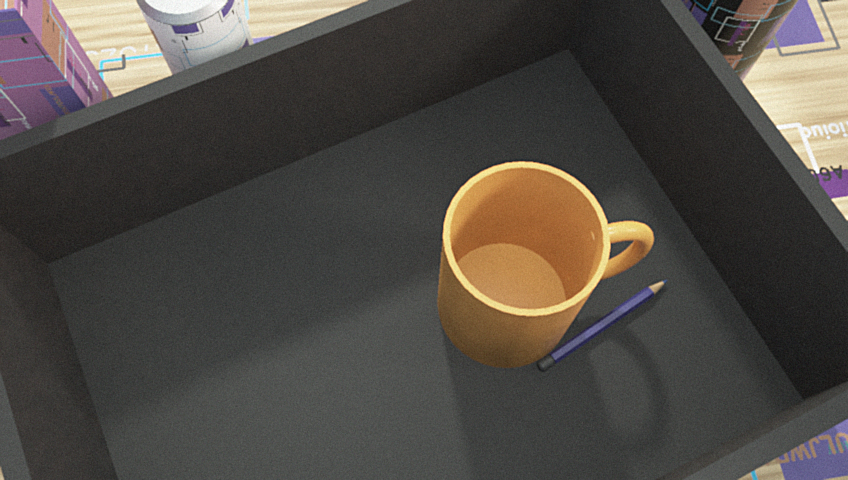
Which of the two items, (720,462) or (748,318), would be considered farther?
(748,318)

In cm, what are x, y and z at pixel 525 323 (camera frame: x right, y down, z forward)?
(5.0, 4.1, 38.5)

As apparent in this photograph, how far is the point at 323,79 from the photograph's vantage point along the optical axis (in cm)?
45.7

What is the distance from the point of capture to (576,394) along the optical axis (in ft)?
1.53

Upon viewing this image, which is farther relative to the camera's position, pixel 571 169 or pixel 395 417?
pixel 571 169

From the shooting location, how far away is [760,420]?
461mm

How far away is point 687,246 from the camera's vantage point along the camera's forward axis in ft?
1.65

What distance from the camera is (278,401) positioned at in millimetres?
462

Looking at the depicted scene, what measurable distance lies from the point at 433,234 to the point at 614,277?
118 mm

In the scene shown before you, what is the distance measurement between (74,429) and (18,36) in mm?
200

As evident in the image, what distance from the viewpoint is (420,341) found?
477mm

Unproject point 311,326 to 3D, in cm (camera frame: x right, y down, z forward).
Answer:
(-6.9, 5.3, 48.0)

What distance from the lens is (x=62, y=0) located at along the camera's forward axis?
0.57m

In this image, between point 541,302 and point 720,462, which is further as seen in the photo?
point 541,302

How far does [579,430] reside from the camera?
1.502 ft

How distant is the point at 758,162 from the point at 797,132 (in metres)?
0.16

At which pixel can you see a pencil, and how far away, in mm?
(598, 327), 475 mm

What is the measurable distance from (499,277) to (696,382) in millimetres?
133
